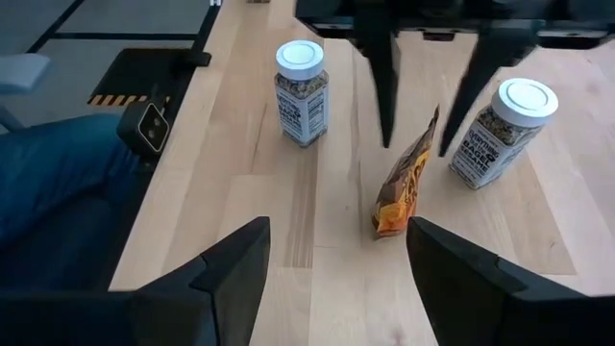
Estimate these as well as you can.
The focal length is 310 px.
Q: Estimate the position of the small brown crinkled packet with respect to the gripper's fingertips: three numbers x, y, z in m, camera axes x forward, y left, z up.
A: [0.129, -0.057, -0.004]
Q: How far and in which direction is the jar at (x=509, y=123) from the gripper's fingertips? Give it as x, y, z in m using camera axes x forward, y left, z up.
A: [0.143, -0.155, 0.060]
